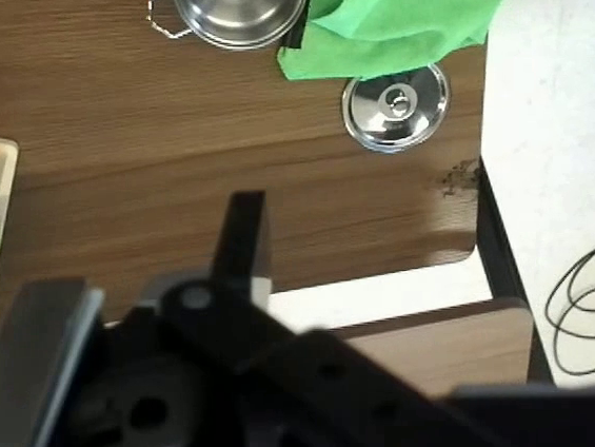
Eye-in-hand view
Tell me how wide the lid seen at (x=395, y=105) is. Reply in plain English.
I'd put it at 0.094 m.
